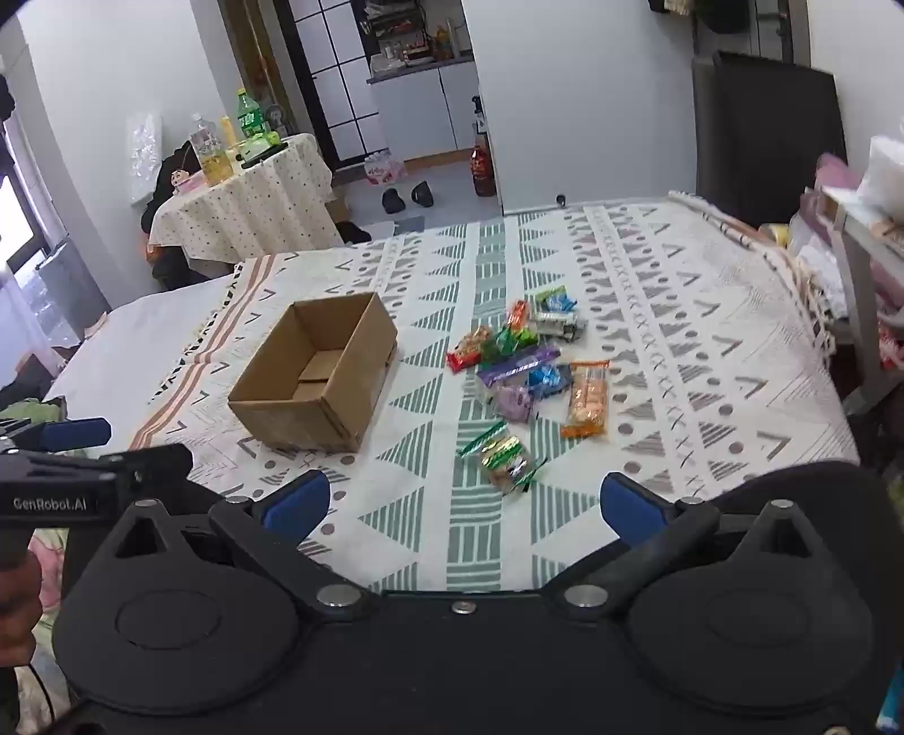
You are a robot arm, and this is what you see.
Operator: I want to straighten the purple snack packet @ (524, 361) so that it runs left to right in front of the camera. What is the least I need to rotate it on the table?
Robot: 22 degrees
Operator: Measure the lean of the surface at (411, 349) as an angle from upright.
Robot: 90 degrees
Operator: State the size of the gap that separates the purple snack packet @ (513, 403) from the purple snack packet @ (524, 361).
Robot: 1.6 cm
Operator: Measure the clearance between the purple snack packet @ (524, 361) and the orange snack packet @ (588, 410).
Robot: 2.1 cm
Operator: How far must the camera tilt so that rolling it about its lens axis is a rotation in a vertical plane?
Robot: 41 degrees
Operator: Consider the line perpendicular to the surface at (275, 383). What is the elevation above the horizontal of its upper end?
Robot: 2 degrees
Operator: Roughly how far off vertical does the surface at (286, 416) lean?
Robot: 0 degrees
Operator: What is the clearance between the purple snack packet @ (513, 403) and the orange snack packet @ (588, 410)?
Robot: 3.8 cm
